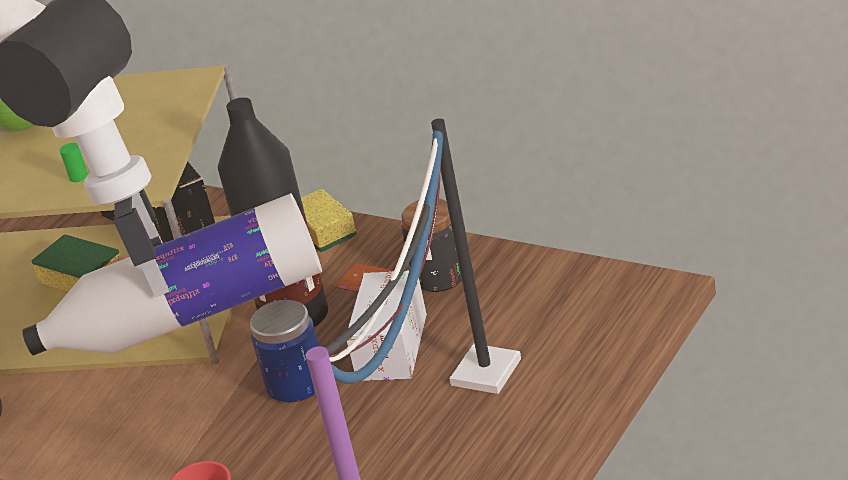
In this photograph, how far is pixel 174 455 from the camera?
2091mm

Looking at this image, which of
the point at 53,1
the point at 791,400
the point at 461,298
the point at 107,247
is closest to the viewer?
the point at 53,1

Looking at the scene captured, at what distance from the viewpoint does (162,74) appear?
2358 millimetres

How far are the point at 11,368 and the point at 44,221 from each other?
35.5 centimetres

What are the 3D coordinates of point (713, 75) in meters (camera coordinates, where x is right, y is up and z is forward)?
(0.618, 0.351, 3.842)

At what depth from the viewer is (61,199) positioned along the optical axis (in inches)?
84.13

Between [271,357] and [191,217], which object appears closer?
[271,357]

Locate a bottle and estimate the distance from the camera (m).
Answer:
[190,277], 1.830 m

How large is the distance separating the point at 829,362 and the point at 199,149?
156.1cm

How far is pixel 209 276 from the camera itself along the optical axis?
183.1 cm

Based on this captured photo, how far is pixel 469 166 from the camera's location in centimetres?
370.8

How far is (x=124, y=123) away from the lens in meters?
2.266

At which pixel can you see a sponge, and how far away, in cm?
(327,220), 238.2 cm

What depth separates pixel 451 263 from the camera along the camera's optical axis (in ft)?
7.369

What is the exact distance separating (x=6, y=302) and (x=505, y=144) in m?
1.560

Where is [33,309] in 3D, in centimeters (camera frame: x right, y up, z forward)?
(-51.6, -9.2, 237.9)

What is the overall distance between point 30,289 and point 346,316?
0.462 m

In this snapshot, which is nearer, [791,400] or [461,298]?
[461,298]

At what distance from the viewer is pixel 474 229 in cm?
351.4
